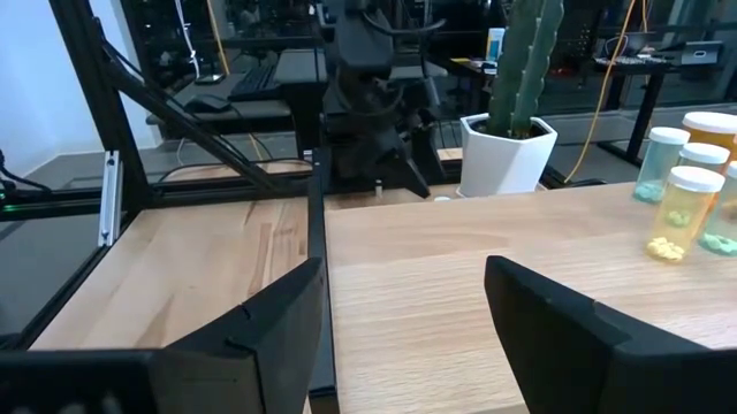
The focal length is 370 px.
Input: Tell me the along-axis distance from the gripper's tips to the small pale bottle at column 694, row 183. Roughly is fine. Write numbers in words.
Output: twelve centimetres
Input: Tell me if the small pale bottle at column 694, row 183 is further right than the fingers. Yes or no?
Output: yes
